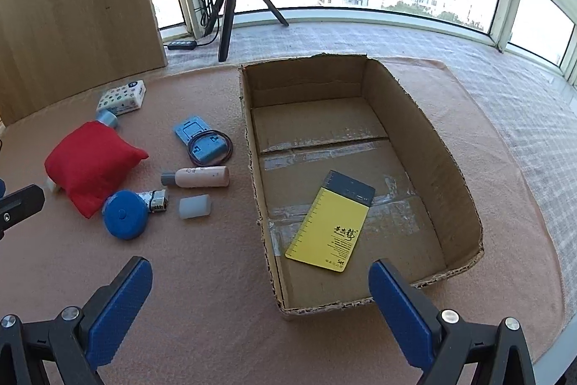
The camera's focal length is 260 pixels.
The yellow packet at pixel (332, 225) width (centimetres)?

4.9 centimetres.

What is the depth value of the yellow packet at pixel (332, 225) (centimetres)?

21.5 centimetres.

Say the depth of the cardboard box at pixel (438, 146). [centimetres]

19.0 centimetres.

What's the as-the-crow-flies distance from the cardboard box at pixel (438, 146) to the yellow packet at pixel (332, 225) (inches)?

4.8 inches.

